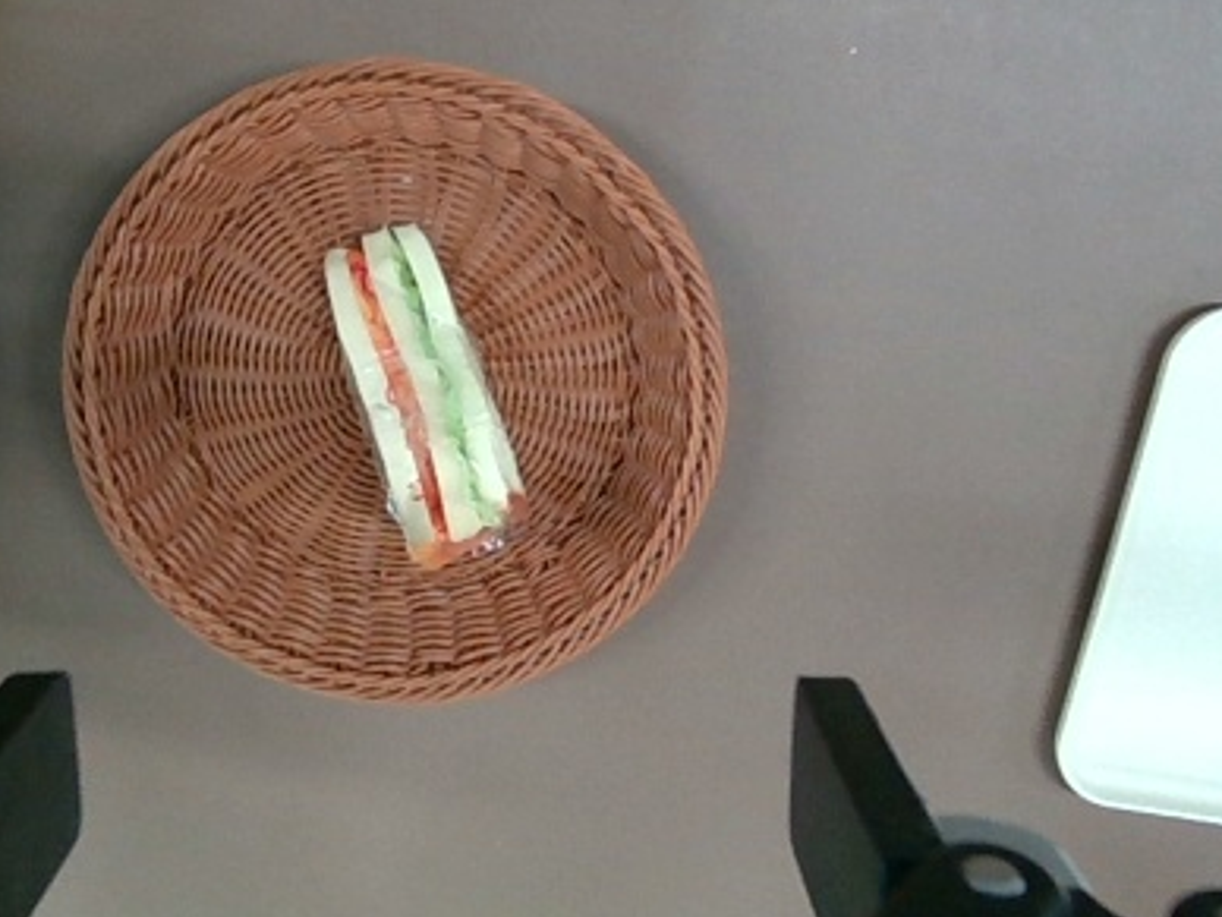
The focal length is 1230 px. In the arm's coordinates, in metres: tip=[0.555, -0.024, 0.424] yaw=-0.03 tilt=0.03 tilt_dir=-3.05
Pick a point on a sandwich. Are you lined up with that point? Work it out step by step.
Sandwich: pixel (423, 398)
Going straight down, the gripper lands at: (528, 267)
Error right in the image ~ -0.041 m
Error up in the image ~ -0.042 m
Image right, in the arm's axes = (cos(yaw), sin(yaw)) = (cos(-0.03), sin(-0.03)) = (1.000, -0.030)
Image up, in the arm's axes = (-sin(yaw), cos(yaw)) = (0.030, 1.000)
Move = error right * image right + error up * image up = -0.041 * (1.000, -0.030) + (-0.042) * (0.030, 1.000) = (-0.042, -0.041) m
Target = tip + move = (0.555, -0.024) + (-0.042, -0.041) = (0.513, -0.065) m
Distance to move = sqrt((-0.042)**2 + (-0.041)**2) = 0.059 m
Lined up (within 0.02 m)? 0.059 >= 0.02, so no
